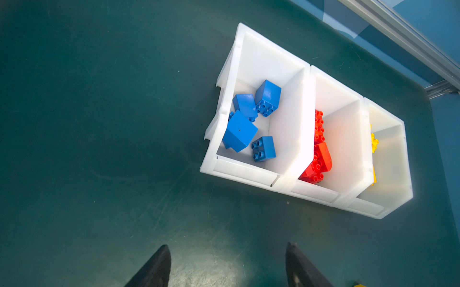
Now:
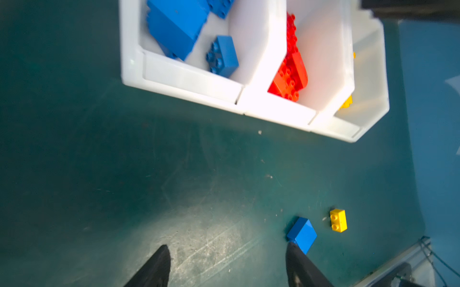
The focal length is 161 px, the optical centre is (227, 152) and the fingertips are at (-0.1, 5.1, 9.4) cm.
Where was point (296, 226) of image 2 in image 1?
out of view
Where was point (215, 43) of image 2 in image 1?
[260, 141]
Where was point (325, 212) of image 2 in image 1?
[349, 285]
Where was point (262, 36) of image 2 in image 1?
[295, 145]
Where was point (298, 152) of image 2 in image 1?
[322, 224]
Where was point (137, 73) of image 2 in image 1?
[210, 168]
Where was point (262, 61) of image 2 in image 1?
[295, 163]
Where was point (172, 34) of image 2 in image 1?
[234, 141]
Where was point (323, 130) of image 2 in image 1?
[346, 208]
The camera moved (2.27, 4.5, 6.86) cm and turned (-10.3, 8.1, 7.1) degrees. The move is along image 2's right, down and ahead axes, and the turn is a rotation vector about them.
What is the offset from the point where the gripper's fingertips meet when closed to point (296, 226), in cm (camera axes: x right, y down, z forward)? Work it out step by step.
In image 1: out of view, so can't triangulate
Depth by eye: about 23.8 cm
Right of the camera: about 10.2 cm
Down from the camera: about 10.2 cm
From the fingertips = (right, down, depth) - fingertips = (10.2, 10.2, 23.8) - (-0.1, 5.1, 9.4) = (10.3, 5.1, 14.4) cm
Between the fingers? no
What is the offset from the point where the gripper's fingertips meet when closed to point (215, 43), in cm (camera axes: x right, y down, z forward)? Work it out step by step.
In image 1: (260, 141)
Lens distortion: small, but non-square pixels can throw off triangulation
Depth by eye: about 17.2 cm
Right of the camera: about -1.3 cm
Down from the camera: about -10.9 cm
From the fingertips = (right, down, depth) - fingertips = (-1.3, -10.9, 17.2) - (-0.1, 5.1, 9.4) = (-1.2, -16.0, 7.8) cm
Between the fingers? no
